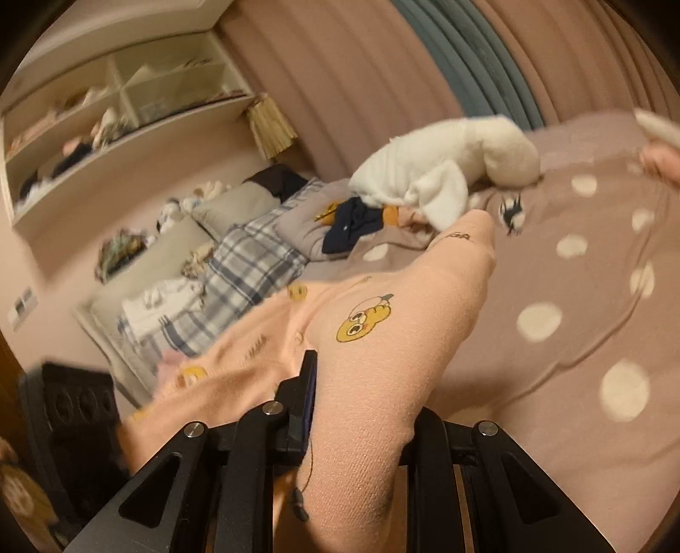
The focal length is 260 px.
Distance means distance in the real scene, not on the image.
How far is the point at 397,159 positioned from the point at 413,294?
622 mm

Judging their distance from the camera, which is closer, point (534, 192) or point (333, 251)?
point (534, 192)

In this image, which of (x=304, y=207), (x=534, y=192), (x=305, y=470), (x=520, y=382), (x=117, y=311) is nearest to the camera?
(x=305, y=470)

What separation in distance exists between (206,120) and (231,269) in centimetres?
106.2

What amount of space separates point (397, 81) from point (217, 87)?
1.049m

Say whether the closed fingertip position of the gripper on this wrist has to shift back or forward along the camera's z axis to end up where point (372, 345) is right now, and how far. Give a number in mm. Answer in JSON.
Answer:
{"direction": "back", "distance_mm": 58}

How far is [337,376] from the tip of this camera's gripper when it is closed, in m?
0.061

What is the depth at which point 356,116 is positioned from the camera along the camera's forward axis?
1.169 m

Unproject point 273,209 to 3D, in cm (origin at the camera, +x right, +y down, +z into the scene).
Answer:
(-31.8, -40.1, 120.0)

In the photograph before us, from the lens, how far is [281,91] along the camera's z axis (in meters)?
1.211

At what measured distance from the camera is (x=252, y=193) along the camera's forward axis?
120.0cm

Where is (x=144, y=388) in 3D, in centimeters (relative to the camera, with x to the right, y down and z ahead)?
(-69.1, 34.3, 69.3)

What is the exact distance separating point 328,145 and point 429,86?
68.6 centimetres

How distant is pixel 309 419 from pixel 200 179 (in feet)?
5.056

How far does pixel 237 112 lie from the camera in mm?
1294

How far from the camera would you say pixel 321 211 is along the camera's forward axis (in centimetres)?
95.4

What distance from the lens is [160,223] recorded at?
1054mm

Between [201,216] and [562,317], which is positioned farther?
[201,216]

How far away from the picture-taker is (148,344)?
2.048ft

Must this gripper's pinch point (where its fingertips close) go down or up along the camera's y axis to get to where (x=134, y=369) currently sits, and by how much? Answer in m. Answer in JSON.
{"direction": "down", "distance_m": 0.250}

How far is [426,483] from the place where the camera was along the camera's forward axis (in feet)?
0.140

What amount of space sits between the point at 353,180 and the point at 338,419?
809 millimetres

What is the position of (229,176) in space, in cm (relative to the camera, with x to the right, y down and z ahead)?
(-64.2, -67.5, 133.0)

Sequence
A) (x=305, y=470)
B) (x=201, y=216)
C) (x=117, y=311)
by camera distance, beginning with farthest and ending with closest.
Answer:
(x=201, y=216), (x=117, y=311), (x=305, y=470)

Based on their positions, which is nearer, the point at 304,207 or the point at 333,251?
the point at 333,251

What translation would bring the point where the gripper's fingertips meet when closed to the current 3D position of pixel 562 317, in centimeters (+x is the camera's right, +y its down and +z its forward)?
(27.2, -0.6, 10.3)

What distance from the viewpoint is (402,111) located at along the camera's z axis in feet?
3.432
